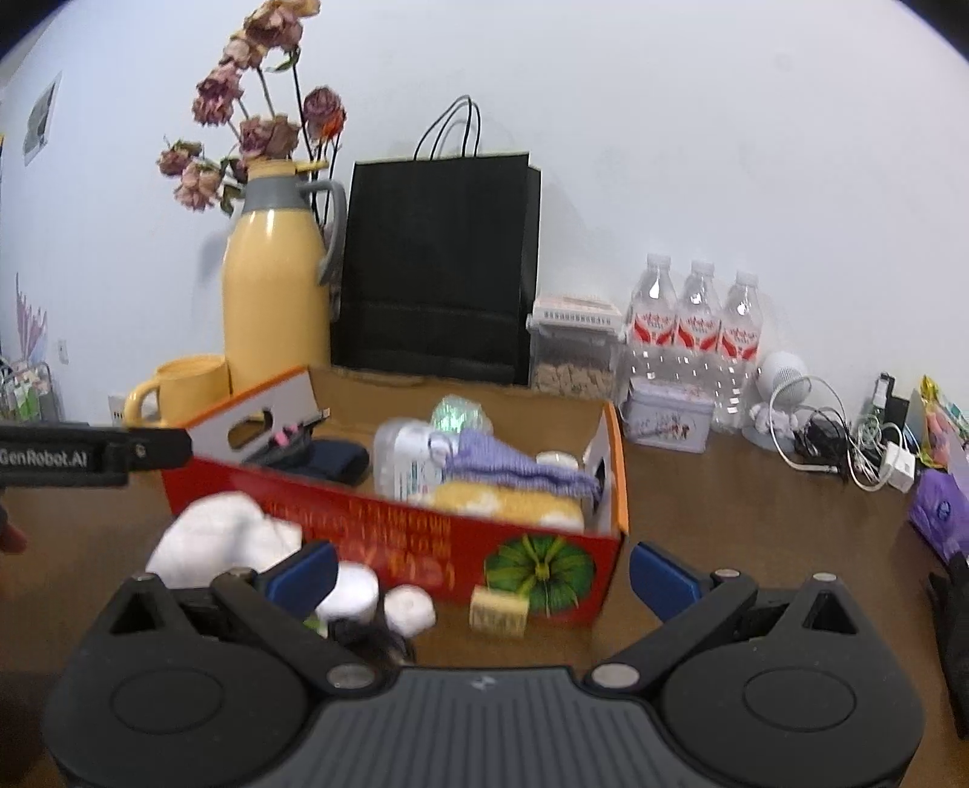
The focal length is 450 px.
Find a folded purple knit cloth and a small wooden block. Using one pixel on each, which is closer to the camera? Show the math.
Folded purple knit cloth: at (515, 464), depth ≈ 27.3 cm
Small wooden block: at (500, 613), depth ≈ 23.2 cm
Compare the depths: 23.2 < 27.3
Answer: small wooden block
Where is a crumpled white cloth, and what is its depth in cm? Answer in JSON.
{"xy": [221, 537], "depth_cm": 23.8}
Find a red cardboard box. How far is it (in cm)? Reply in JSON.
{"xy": [424, 534], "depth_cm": 23.6}
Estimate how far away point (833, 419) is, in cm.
52.2
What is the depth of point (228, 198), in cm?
50.9
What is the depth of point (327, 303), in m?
0.517
